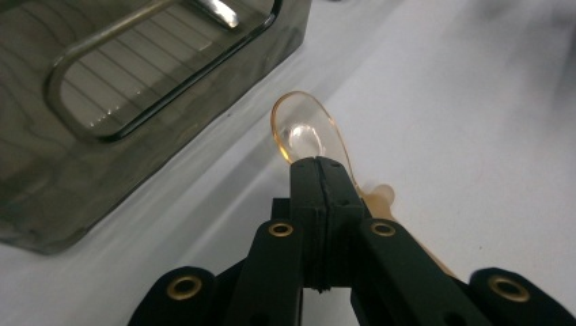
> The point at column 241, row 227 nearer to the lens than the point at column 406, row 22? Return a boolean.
true
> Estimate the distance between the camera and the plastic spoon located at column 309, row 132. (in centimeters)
around 12.8 centimetres
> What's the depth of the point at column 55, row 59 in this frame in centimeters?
around 5.8 centimetres
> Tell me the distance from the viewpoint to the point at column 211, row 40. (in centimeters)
around 15.3 centimetres
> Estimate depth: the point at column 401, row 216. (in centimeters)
around 12.1 centimetres
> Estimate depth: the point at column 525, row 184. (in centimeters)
around 13.6 centimetres
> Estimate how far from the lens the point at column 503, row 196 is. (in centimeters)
around 13.1 centimetres
